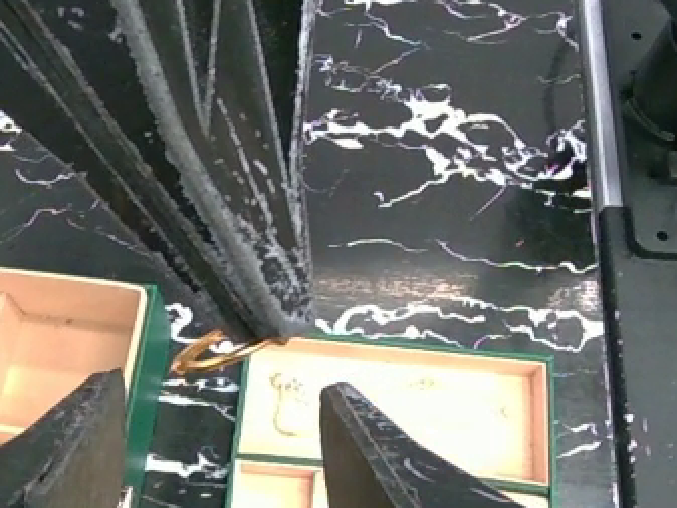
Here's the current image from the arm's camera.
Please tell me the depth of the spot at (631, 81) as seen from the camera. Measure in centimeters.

49.9

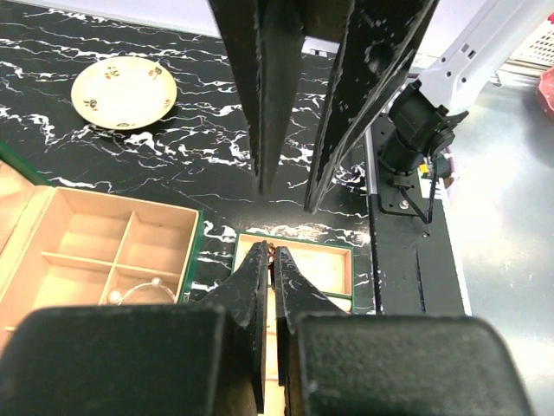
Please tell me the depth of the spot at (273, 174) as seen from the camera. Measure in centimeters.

16.0

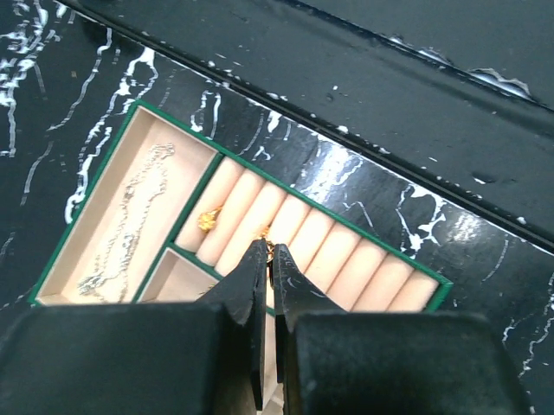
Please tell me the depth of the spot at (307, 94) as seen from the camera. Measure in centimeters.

21.3

